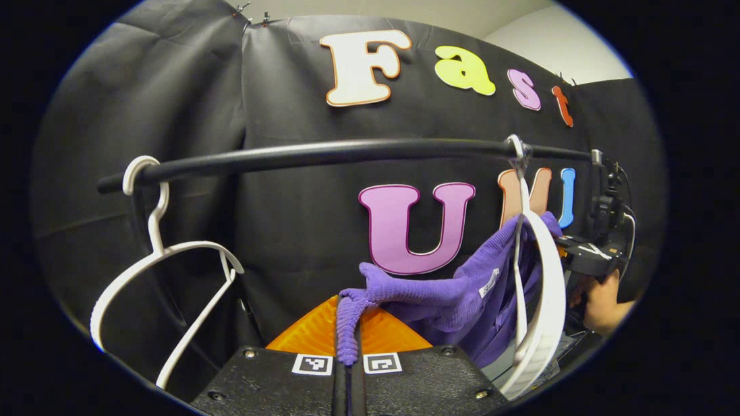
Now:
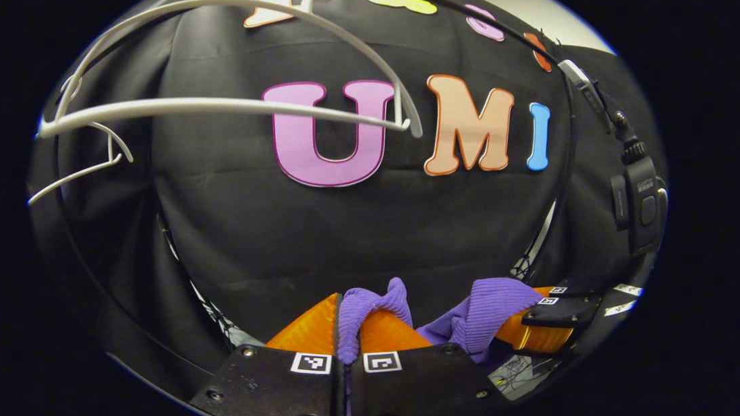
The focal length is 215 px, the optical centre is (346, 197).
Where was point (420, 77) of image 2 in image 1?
[487, 173]
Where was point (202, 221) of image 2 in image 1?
[293, 310]
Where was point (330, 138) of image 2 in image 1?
[417, 233]
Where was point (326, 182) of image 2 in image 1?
[412, 271]
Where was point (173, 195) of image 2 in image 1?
[258, 285]
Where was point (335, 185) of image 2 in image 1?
[420, 272]
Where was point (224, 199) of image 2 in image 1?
[322, 292]
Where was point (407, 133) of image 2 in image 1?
[478, 225]
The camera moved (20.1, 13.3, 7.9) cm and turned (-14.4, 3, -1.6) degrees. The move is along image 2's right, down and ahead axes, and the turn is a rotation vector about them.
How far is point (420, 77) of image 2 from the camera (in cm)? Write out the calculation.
Match in image 1: (487, 173)
Lens distortion: too large to triangulate
Estimated depth ≈ 42.2 cm
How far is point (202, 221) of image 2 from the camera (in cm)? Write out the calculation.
Match in image 1: (293, 310)
Lens distortion: too large to triangulate
Estimated depth ≈ 46.7 cm
